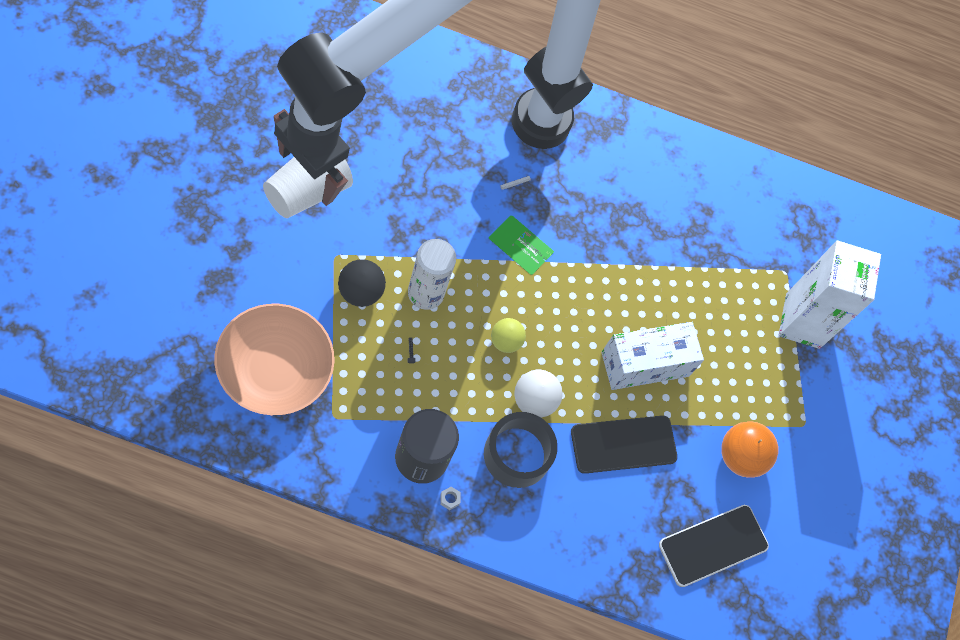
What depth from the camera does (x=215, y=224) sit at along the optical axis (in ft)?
6.279

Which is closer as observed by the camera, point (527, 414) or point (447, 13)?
point (447, 13)

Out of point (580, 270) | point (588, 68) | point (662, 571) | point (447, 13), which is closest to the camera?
point (447, 13)

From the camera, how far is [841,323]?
1.897 meters

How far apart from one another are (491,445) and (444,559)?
34.69 inches

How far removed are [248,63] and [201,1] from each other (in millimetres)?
129

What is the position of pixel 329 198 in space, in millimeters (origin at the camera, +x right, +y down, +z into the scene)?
(-189, -152, 1678)

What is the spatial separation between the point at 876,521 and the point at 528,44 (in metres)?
1.580

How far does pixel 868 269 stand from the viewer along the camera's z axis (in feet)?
5.994

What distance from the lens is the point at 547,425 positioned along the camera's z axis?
1828mm

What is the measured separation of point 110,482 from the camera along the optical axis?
8.478ft

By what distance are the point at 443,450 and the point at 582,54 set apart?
576 mm

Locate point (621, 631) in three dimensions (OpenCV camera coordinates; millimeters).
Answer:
(278, 613, 2630)

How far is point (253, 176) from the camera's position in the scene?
195.1 centimetres

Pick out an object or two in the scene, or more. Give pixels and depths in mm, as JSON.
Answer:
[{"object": "phone", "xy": [623, 444], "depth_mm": 1877}, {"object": "ball", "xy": [508, 335], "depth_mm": 1869}]

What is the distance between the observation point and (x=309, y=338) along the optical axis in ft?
6.078

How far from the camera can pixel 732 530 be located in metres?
1.855
